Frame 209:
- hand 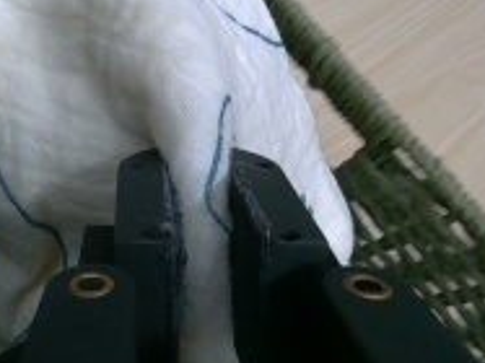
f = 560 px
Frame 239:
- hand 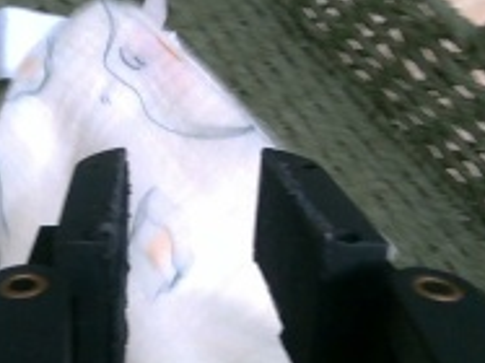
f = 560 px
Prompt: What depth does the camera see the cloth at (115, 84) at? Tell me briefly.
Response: 19.2 cm or so.

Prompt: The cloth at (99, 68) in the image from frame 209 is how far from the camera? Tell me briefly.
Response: I'd say 10.5 cm.

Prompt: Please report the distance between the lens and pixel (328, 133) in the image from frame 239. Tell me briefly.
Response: It's about 23.5 cm away.

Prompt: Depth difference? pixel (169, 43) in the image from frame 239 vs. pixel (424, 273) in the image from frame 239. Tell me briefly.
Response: 12.2 cm.

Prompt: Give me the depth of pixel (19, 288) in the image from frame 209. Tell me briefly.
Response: Maybe 12.7 cm.

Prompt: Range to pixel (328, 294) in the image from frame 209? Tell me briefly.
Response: That's 7.3 cm.

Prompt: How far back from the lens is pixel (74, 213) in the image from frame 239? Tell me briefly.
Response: About 8.0 cm.

